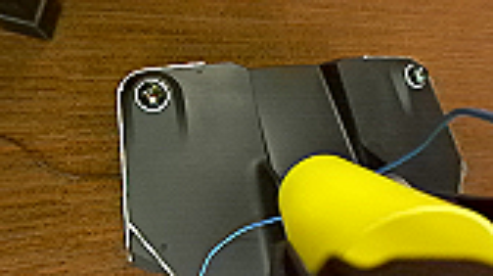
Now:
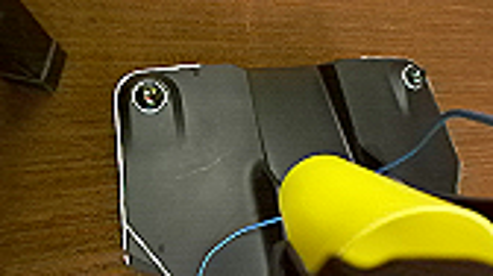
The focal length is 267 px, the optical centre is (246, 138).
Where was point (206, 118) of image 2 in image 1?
[209, 118]
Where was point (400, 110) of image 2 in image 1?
[403, 109]
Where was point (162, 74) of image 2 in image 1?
[166, 74]
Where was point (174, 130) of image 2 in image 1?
[177, 130]
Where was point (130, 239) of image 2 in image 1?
[133, 238]
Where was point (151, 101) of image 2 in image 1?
[153, 100]
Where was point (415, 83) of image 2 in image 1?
[418, 83]
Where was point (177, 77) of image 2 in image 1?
[180, 77]
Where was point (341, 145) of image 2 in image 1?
[344, 145]
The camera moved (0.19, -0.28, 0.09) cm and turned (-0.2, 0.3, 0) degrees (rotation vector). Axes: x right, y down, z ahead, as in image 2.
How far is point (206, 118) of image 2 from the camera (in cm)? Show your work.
Same point in image 1: (209, 118)
Lens distortion: small
Corrected for the turn = (209, 118) rotated by (0.2, -0.3, 0) degrees = (208, 117)
Parallax in x = 208 − 206 = 2 px, too small to triangulate
Depth ≈ 44.3 cm
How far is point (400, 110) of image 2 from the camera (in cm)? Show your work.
Same point in image 1: (403, 109)
Lens distortion: small
Corrected for the turn = (403, 109) rotated by (0.2, -0.3, 0) degrees = (401, 108)
Parallax in y = 108 − 110 = -2 px, too small to triangulate
Depth ≈ 55.2 cm
